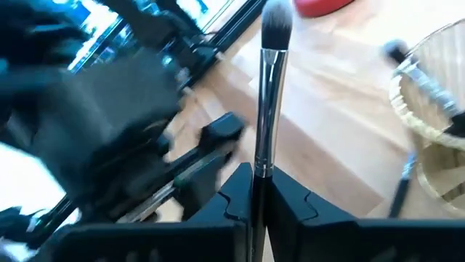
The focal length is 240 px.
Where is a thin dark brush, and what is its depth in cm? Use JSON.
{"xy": [277, 13], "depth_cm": 6.6}
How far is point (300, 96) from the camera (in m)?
0.309
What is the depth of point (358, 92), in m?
0.257
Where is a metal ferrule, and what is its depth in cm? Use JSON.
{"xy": [273, 61], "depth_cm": 7.1}
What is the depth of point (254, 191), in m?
0.089
